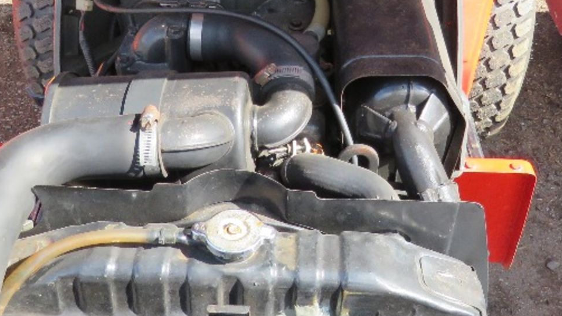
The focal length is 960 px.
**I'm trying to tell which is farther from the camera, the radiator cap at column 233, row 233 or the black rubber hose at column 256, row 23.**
My answer is the black rubber hose.

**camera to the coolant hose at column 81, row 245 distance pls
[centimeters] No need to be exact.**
About 76 centimeters.

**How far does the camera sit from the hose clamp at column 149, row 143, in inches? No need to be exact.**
I'd estimate 33 inches.

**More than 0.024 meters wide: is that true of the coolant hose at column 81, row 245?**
Nope

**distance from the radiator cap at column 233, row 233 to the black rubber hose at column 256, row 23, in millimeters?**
Roughly 398 millimeters.

